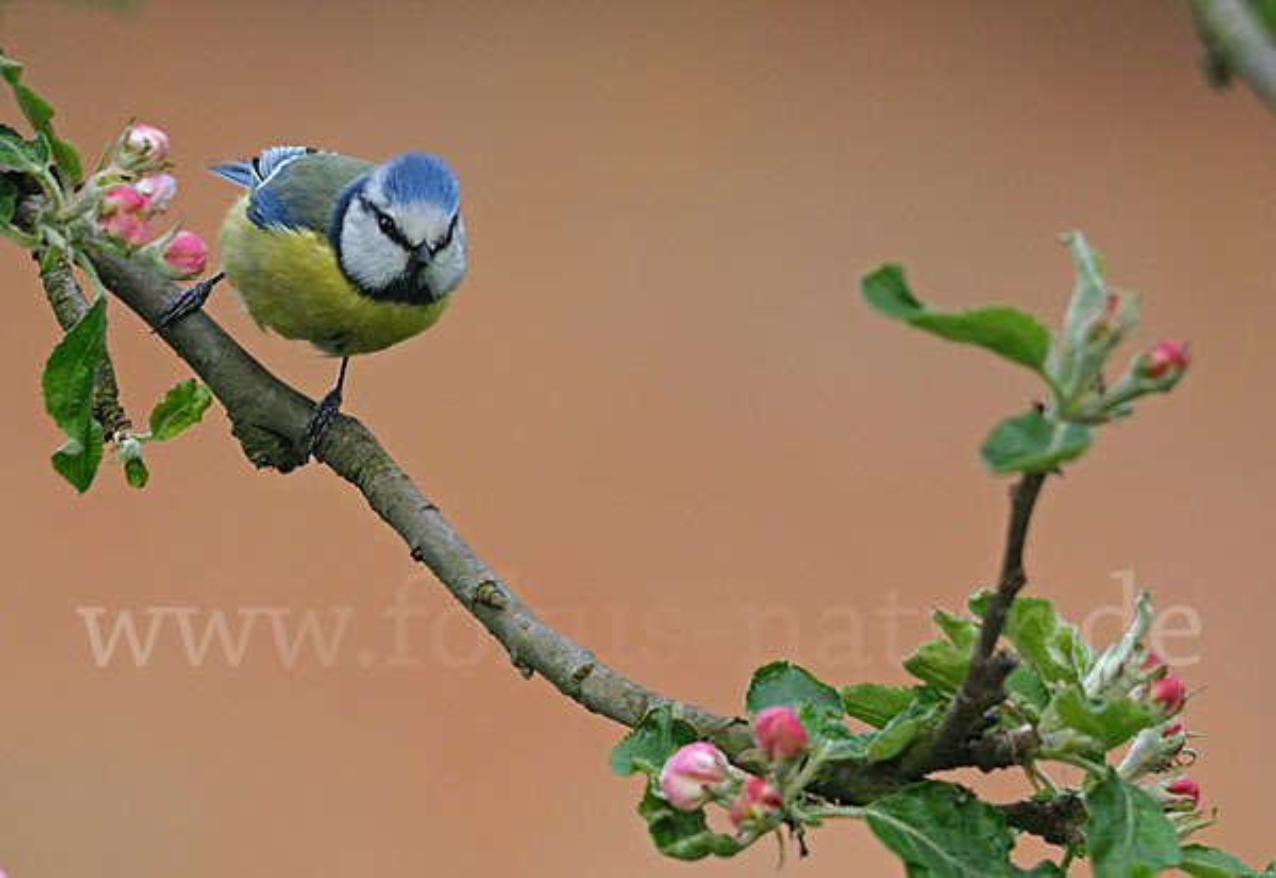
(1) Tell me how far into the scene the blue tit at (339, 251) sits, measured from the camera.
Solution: About 488 millimeters.
